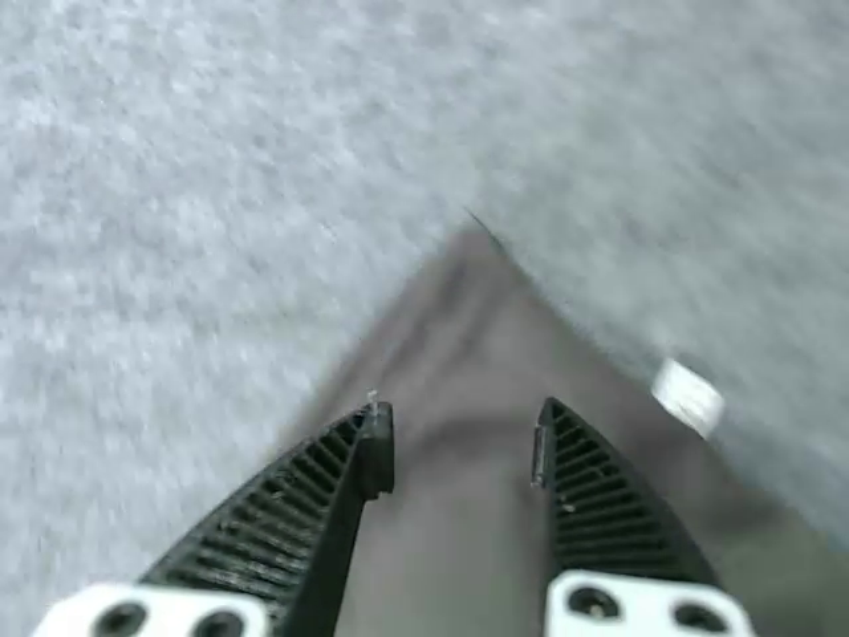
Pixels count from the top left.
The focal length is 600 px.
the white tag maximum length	2.3 centimeters
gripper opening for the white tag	1.3 centimeters
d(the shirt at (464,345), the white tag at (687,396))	6.4 centimeters
